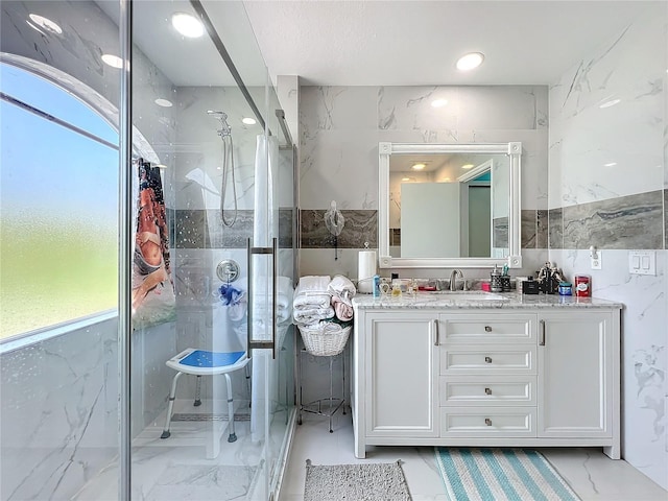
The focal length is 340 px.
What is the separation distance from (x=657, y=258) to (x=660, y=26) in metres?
1.14

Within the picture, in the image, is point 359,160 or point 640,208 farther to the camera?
point 359,160

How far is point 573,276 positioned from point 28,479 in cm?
286

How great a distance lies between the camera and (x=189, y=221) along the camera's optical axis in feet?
3.87

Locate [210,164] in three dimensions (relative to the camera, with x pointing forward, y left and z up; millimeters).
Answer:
(1278, 466, 324)

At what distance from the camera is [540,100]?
8.14 feet

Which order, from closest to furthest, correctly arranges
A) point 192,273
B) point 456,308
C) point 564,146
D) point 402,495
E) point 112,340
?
1. point 112,340
2. point 192,273
3. point 402,495
4. point 456,308
5. point 564,146

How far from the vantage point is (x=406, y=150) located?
2463 mm

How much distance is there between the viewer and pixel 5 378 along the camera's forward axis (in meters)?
0.94

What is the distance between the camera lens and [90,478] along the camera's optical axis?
1057mm

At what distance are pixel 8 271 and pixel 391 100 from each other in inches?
92.3

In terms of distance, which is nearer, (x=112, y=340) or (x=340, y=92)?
(x=112, y=340)

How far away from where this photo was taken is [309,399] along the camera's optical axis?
2.45 m

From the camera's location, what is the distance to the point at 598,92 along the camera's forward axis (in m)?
2.04

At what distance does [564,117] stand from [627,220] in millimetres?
910

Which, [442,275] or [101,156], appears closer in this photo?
[101,156]

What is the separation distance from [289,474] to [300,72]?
7.91 feet

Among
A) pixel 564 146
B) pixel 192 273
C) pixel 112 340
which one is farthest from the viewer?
pixel 564 146

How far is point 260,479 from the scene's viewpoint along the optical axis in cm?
140

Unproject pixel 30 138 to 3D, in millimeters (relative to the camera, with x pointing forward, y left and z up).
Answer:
(894, 799, 295)

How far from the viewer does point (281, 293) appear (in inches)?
71.2

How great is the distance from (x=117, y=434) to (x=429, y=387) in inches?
60.3

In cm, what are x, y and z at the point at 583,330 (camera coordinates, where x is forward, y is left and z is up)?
(189, -139, -45)
